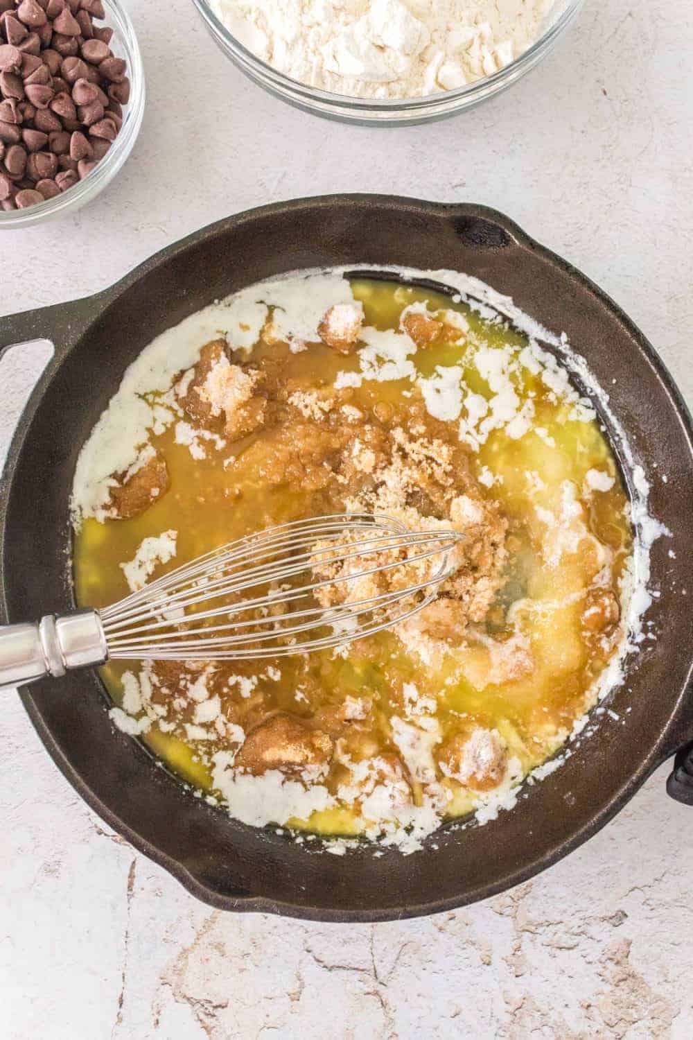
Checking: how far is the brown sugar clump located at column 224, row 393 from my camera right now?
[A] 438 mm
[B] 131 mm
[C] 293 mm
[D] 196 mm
A
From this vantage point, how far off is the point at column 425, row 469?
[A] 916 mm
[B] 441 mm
B
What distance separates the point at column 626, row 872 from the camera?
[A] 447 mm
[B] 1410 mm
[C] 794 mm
A
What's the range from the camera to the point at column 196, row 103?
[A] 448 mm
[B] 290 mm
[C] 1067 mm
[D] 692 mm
A
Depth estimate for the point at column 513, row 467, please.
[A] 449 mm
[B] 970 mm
A
